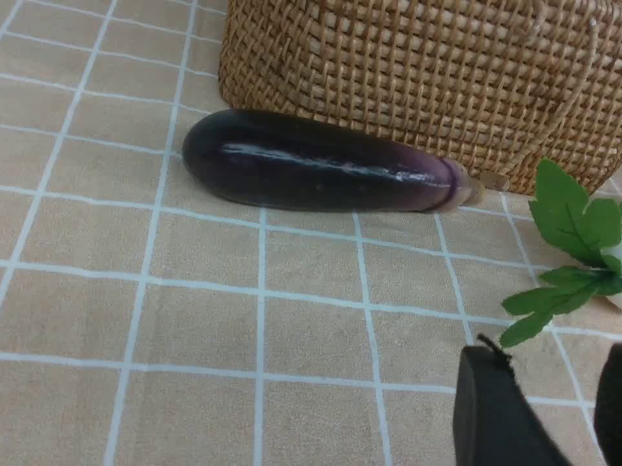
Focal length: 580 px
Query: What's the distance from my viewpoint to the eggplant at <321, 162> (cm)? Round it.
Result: 27 cm
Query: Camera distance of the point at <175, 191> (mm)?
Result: 273 mm
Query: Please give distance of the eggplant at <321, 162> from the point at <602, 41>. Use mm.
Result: 147 mm
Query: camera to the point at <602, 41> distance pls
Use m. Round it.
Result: 0.28 m
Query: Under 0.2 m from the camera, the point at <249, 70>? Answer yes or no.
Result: no
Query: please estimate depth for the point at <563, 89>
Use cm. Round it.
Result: 30 cm
